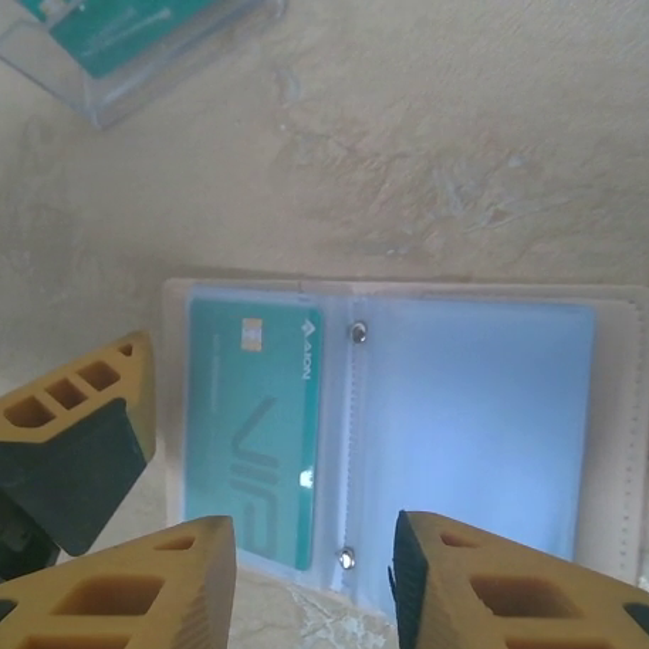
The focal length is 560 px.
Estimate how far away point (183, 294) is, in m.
0.220
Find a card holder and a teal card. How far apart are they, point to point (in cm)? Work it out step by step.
Card holder: pixel (426, 362), depth ≈ 15.9 cm
Teal card: pixel (253, 351), depth ≈ 18.9 cm
Gap in the image plane ≈ 5.2 cm
Depth gap = 18.9 - 15.9 = 3.0 cm
Distance = √(gap in the image plane² + depth gap²) = √(5.2² + 3.0²) = 6.0 cm
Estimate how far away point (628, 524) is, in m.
0.135
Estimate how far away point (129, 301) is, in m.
0.238
